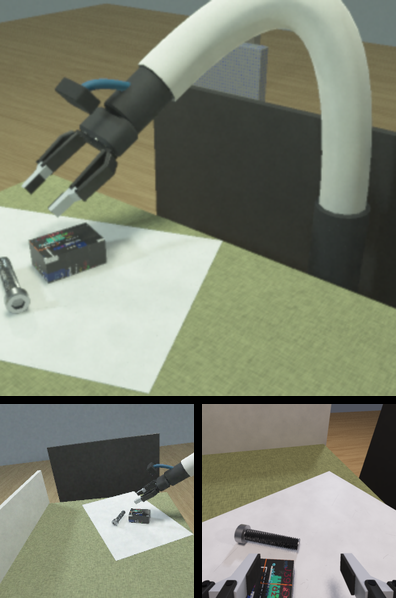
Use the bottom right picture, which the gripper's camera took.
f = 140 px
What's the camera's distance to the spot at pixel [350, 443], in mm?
roughly 2401 millimetres
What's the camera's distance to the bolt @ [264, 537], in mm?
roughly 229 millimetres
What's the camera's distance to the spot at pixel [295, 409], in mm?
roughly 494 millimetres
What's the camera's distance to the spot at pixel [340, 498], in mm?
roughly 337 millimetres
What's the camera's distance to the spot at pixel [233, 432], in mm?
roughly 493 millimetres
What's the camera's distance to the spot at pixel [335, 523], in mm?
roughly 280 millimetres
